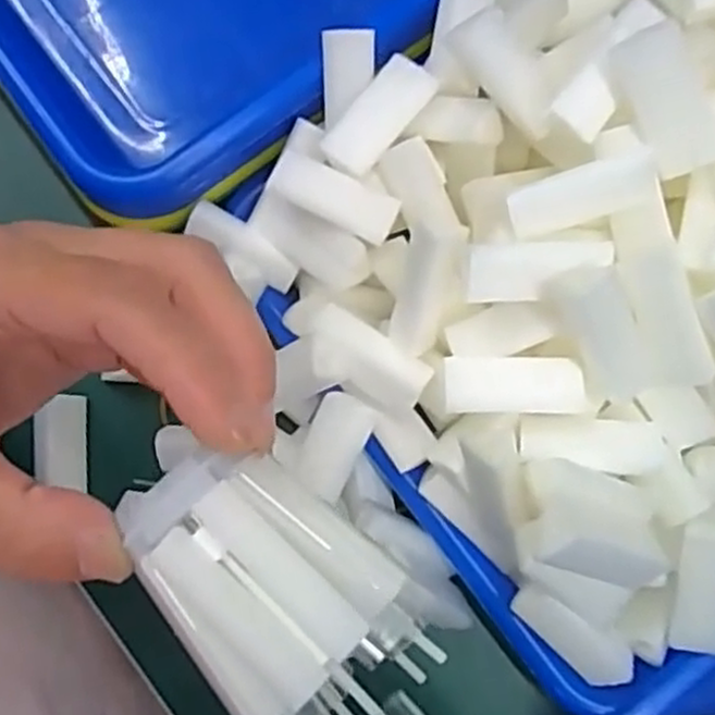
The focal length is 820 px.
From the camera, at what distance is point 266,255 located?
12.25 inches

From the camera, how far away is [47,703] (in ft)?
0.868

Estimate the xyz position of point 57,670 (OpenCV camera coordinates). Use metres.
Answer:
(-0.100, 0.105, 0.277)

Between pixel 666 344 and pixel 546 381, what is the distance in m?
0.039

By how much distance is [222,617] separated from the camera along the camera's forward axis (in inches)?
6.98

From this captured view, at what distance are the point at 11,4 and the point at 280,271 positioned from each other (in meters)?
0.195

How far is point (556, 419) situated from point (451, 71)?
0.127m

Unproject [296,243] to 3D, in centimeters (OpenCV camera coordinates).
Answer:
(-2.2, -4.2, 30.0)

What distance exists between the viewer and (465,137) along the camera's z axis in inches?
11.37

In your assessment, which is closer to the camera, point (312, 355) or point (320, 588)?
point (320, 588)

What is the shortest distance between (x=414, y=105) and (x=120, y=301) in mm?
157

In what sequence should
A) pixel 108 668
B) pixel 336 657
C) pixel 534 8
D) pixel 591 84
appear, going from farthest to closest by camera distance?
pixel 108 668, pixel 534 8, pixel 591 84, pixel 336 657

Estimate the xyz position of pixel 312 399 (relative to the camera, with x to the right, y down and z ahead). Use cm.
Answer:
(-1.6, 1.5, 29.7)

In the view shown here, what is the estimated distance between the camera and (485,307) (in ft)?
0.925

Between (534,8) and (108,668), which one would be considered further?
(108,668)

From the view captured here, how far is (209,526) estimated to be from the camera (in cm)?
17.8

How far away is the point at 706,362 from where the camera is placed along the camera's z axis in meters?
0.259

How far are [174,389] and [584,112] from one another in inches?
6.65

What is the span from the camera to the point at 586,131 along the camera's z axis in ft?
0.866

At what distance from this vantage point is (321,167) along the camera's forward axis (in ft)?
0.931

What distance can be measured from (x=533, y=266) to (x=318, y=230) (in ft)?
0.253

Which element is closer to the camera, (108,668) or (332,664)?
(332,664)

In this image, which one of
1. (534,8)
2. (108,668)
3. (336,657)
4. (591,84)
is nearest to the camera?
(336,657)
